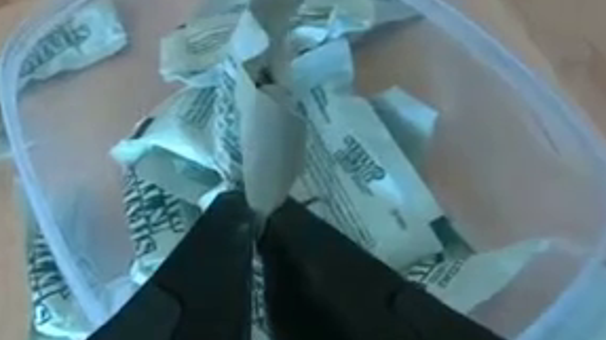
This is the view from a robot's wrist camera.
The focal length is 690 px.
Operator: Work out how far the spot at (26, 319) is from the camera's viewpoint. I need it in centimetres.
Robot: 17.8 cm.
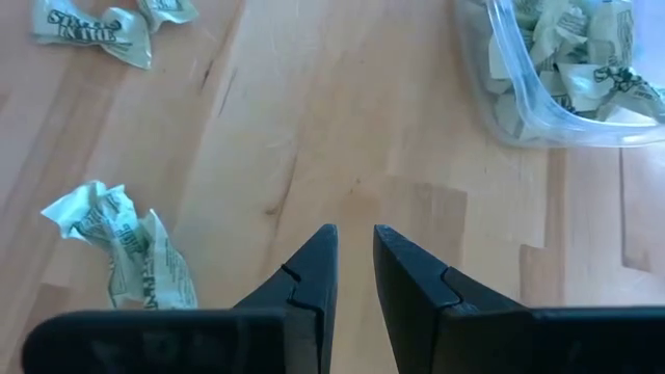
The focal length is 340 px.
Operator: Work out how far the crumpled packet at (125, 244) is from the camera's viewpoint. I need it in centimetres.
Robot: 13.2 cm.
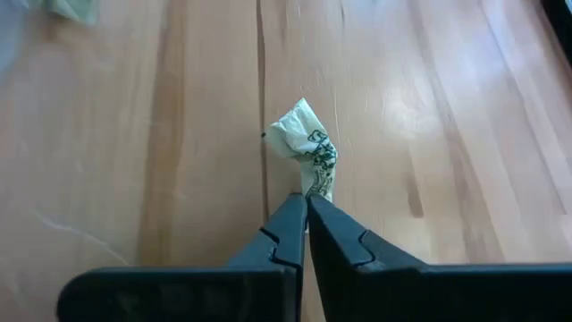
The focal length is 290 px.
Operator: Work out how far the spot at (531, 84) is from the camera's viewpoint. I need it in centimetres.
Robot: 25.7 cm.
